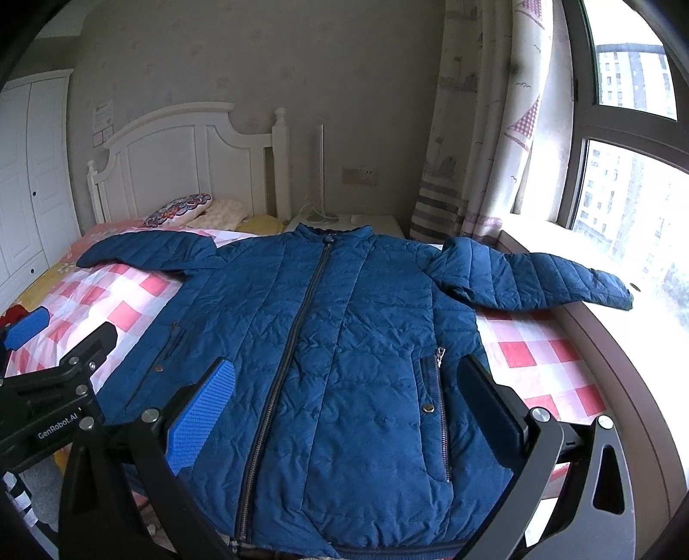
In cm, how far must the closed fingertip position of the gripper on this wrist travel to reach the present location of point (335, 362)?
20.5

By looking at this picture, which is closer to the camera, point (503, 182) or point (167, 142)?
point (503, 182)

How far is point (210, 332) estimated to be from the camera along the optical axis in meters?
0.359

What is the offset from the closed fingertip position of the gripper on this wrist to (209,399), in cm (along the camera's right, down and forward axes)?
(-5.2, 0.6, -4.6)

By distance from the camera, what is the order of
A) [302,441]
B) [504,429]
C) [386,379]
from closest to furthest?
[504,429] → [302,441] → [386,379]

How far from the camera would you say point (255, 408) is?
0.268 m

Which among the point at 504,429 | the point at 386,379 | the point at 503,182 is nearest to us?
the point at 504,429

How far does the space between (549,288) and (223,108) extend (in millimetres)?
1544

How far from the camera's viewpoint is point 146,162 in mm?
1179

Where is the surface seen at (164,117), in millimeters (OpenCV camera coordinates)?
(-1052, -980, 1043)

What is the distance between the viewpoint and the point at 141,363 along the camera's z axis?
0.988 feet

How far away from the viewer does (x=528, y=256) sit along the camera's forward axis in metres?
0.498

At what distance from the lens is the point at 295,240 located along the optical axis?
64.7 centimetres

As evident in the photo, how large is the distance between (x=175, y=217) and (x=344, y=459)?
1.177 meters

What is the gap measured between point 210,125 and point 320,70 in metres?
0.647

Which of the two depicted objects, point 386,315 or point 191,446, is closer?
point 191,446

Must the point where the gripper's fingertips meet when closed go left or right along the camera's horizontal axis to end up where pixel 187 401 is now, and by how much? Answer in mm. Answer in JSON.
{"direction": "left", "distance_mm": 54}

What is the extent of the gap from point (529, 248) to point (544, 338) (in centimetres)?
27.9

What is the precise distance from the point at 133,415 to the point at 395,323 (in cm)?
39.6

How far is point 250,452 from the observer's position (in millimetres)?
220

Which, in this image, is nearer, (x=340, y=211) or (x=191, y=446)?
(x=191, y=446)

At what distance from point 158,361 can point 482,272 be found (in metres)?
0.599

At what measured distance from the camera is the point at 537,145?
0.688m

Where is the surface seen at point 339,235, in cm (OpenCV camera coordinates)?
(-1.5, -12.5, 65.1)

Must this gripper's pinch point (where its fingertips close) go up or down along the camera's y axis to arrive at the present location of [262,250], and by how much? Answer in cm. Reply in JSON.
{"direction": "up", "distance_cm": 12.1}

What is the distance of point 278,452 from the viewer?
0.729 ft

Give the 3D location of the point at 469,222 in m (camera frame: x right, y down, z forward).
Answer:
(0.352, -0.180, 0.678)
